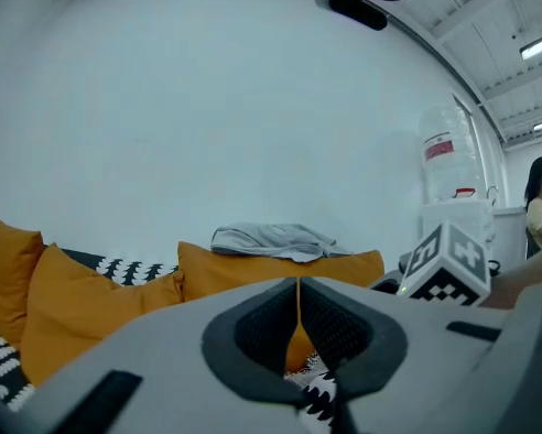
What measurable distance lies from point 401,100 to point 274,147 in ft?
2.898

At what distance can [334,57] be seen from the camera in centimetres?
58.3

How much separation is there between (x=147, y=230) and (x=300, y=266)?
44.2cm

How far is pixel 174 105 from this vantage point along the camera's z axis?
0.460 metres

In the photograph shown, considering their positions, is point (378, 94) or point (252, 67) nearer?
point (252, 67)

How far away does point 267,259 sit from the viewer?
1.171ft

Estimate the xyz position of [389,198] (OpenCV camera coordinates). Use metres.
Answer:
(0.501, -0.069, 0.596)

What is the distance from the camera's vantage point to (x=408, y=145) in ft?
2.085

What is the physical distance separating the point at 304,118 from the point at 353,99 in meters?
0.304

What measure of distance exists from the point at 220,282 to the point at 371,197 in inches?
23.40

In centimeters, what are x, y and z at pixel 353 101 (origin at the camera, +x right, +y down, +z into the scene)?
(36.1, -52.2, 58.6)

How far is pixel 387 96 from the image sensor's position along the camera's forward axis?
632 mm

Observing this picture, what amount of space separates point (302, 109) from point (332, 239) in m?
0.488

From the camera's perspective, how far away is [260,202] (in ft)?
1.658

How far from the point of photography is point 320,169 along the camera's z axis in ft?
1.788

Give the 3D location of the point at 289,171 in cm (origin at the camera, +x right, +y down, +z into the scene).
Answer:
(5.7, -14.9, 52.5)

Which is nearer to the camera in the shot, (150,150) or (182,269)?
(182,269)

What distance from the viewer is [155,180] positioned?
1.490 feet

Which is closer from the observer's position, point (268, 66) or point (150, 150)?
point (150, 150)

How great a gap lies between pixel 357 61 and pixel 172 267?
4.156 ft

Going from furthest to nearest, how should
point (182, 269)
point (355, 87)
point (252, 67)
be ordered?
point (355, 87) → point (252, 67) → point (182, 269)

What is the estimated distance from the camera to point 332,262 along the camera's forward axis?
0.376 meters

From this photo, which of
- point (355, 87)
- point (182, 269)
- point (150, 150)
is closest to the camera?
point (182, 269)
